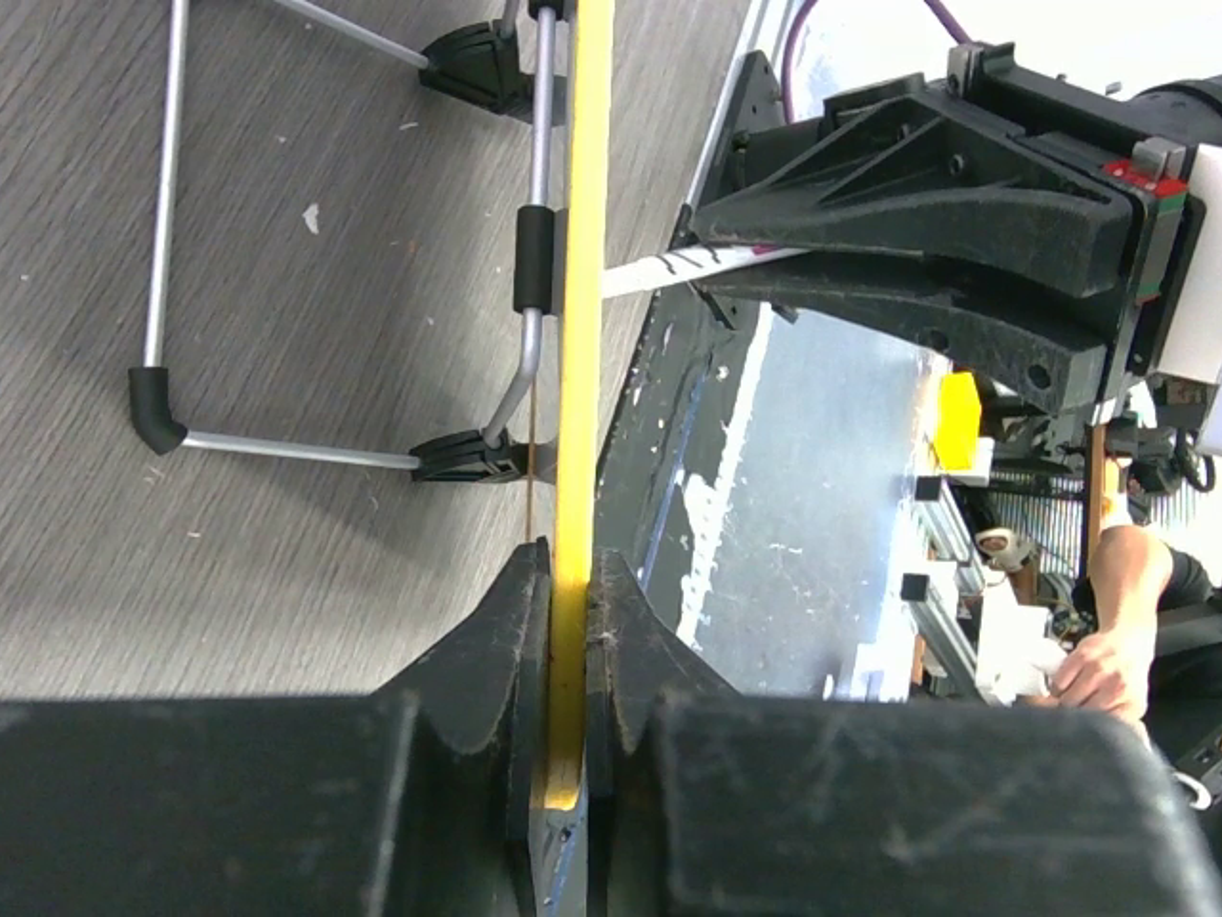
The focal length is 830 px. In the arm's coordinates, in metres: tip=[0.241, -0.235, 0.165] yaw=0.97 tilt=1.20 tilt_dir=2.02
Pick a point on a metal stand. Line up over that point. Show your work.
Metal stand: at (459, 65)
Spot straight below the gripper: (159, 545)
Offset right in the picture ≈ 0.100 m
Offset up in the picture ≈ 0.185 m
Picture right, in the arm's axes = (cos(yaw), sin(yaw)) = (cos(0.97), sin(0.97)) = (0.565, 0.825)
Picture up, in the arm's axes = (-sin(yaw), cos(yaw)) = (-0.825, 0.565)
Move = offset right · picture right + offset up · picture up = 0.100 · (0.565, 0.825) + 0.185 · (-0.825, 0.565) = (-0.096, 0.187) m
Target = tip + move = (0.241, -0.235) + (-0.096, 0.187) = (0.145, -0.048) m
Distance to move = √((-0.096)² + 0.187²) = 0.210 m
Lined up already (within 0.02 m)? 0.210 ≥ 0.02, so no
